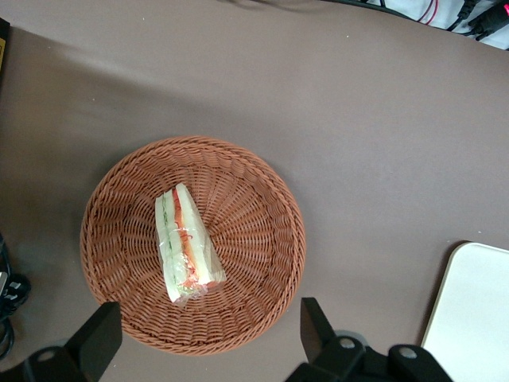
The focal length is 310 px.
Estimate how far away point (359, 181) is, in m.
0.458
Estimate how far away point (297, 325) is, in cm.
47.3
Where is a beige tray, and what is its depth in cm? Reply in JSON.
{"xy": [477, 319], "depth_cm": 48.2}
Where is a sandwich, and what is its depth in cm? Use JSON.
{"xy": [185, 247], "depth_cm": 35.6}
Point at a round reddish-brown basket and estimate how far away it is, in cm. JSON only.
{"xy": [247, 239], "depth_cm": 44.4}
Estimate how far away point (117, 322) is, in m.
0.141
